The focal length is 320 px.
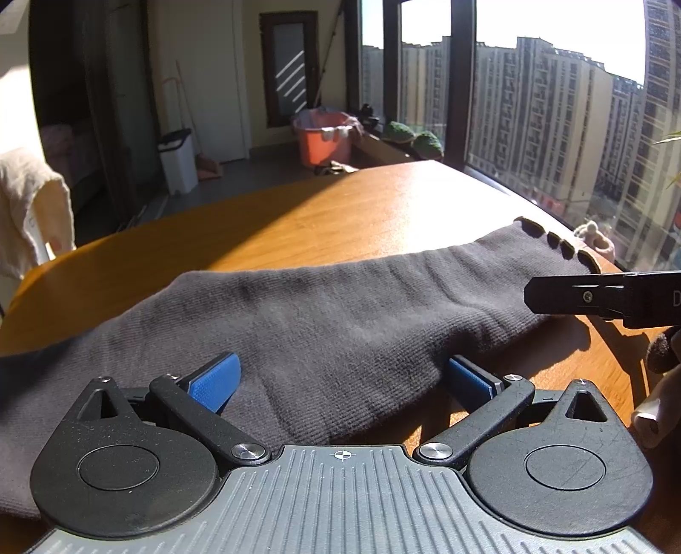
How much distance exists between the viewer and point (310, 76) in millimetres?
2082

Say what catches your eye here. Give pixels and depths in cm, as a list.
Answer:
- table [341, 213]: 30.4 cm
- dark knit garment [324, 315]: 17.1 cm

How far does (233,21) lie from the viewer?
162.2 cm

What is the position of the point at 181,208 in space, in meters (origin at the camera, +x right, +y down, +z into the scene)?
(-0.914, -0.410, 1.612)

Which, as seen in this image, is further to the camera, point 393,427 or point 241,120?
point 241,120

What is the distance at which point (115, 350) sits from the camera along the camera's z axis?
142 millimetres

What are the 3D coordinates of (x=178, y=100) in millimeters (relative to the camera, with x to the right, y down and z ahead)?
(-1186, -1307, 1811)

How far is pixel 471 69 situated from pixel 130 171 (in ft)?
5.609

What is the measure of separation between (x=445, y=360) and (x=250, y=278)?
0.393 ft

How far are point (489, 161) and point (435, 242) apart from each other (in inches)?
46.11

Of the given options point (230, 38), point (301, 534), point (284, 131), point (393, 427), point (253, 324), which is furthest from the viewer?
point (284, 131)

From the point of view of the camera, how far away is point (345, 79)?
2.166 m

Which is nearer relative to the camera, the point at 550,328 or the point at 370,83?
the point at 550,328

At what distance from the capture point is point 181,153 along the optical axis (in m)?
1.634

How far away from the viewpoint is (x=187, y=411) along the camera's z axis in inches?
2.92

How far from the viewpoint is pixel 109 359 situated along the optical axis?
0.439 ft

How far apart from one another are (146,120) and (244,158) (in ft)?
2.771

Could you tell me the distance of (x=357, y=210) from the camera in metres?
0.308
